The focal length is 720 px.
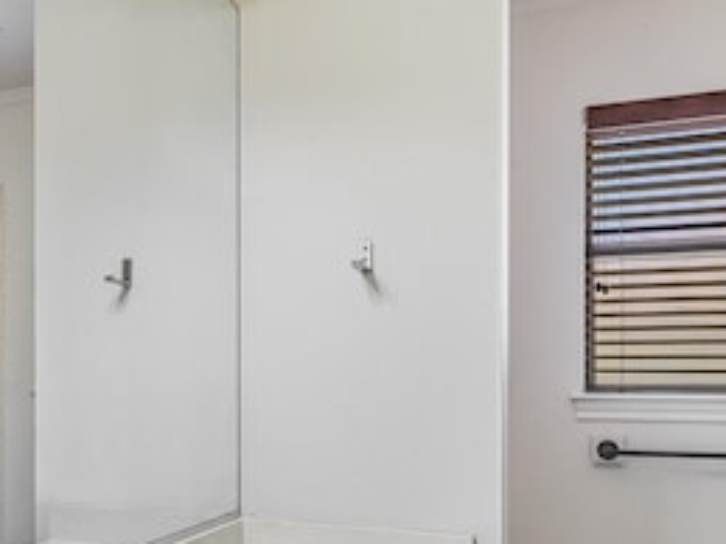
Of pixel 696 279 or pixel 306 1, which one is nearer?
pixel 306 1

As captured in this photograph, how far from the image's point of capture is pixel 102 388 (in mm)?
1300

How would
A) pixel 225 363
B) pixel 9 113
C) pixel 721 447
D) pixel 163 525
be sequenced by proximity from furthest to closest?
pixel 721 447 → pixel 225 363 → pixel 163 525 → pixel 9 113

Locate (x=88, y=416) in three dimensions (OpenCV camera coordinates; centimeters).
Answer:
(-50, 27, 125)

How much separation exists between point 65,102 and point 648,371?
1.78 meters

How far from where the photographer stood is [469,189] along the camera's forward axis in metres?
1.55

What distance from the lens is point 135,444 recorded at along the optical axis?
136cm

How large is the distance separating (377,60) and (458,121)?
23cm

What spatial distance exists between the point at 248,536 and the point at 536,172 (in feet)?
4.79

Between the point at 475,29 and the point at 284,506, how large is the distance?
1090mm

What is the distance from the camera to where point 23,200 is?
1.13 m

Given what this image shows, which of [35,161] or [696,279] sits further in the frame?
[696,279]

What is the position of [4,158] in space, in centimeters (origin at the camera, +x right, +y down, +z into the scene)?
(-55, -17, 110)

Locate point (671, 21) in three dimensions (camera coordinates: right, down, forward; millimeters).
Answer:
(896, -708, 2374)

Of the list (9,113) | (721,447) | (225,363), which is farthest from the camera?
(721,447)

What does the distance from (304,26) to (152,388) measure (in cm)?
88

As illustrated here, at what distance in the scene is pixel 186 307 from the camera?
1.56 m

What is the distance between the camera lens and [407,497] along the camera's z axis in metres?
1.49

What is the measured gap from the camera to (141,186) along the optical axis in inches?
58.7

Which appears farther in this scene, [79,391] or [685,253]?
[685,253]

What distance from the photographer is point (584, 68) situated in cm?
242

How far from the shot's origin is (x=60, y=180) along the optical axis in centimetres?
123

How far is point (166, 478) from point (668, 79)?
6.14 ft
